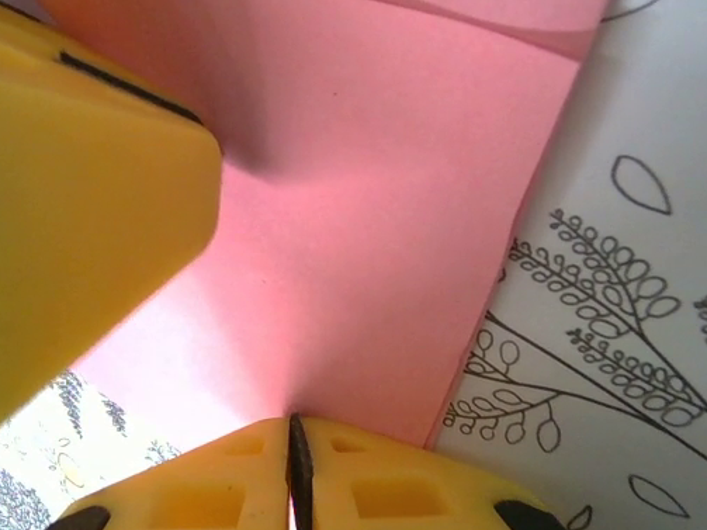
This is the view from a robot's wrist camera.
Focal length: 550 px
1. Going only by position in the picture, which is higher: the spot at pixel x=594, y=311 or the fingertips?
the spot at pixel x=594, y=311
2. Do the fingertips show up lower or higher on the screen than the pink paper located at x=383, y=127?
lower
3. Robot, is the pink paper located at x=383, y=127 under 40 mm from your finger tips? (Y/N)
N
